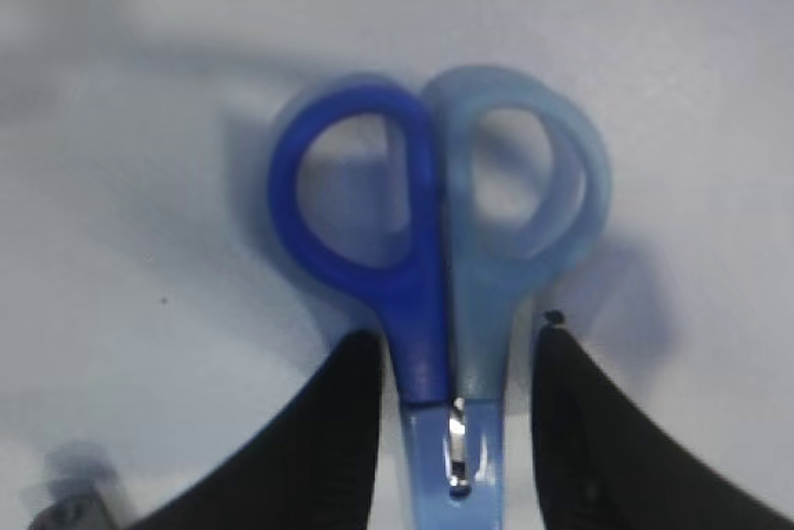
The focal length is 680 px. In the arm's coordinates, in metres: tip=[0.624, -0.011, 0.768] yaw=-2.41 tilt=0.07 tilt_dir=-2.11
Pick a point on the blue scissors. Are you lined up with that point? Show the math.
Blue scissors: pixel (444, 303)
Where the gripper would land: (456, 378)
Offset right in the picture ≈ -0.002 m
Offset up in the picture ≈ 0.017 m
Picture right, in the arm's axes = (cos(yaw), sin(yaw)) = (cos(-2.41), sin(-2.41)) = (-0.744, -0.668)
Picture up, in the arm's axes = (-sin(yaw), cos(yaw)) = (0.668, -0.744)
Move = offset right × picture right + offset up × picture up = -0.002 × (-0.744, -0.668) + 0.017 × (0.668, -0.744) = (0.013, -0.011) m
New position = tip + move = (0.624, -0.011) + (0.013, -0.011) = (0.637, -0.022) m
Distance to move = √(0.013² + (-0.011)²) = 0.017 m
Lined up (within 0.02 m)? 0.017 < 0.02, so yes
